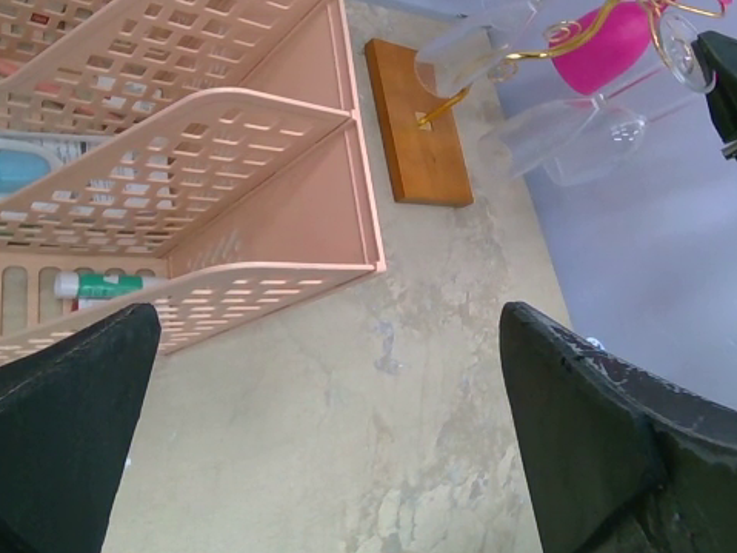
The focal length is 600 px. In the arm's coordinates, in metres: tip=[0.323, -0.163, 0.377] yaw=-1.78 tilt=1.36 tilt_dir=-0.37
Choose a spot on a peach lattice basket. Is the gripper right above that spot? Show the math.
Peach lattice basket: pixel (173, 10)
Where the gripper would land: (30, 444)
Offset right in the picture ≈ -0.016 m (as if seen from straight overhead; perspective puts the point's pixel right of the landing spot)
Offset up in the picture ≈ 0.205 m
Picture right, in the arm's axes = (cos(yaw), sin(yaw)) = (cos(-1.78), sin(-1.78)) = (-0.208, -0.978)
Picture up, in the arm's axes = (-sin(yaw), cos(yaw)) = (0.978, -0.208)
Move = offset right × picture right + offset up × picture up = -0.016 × (-0.208, -0.978) + 0.205 × (0.978, -0.208) = (0.204, -0.027) m
Target = tip + move = (0.323, -0.163) + (0.204, -0.027) = (0.527, -0.190) m
Length of the move = √(0.204² + (-0.027)²) = 0.206 m
Lined up (within 0.02 m)? 0.206 ≥ 0.02, so no
